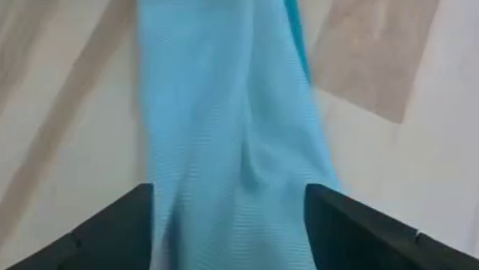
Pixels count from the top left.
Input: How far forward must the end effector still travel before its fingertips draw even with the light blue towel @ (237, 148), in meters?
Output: 0.044 meters
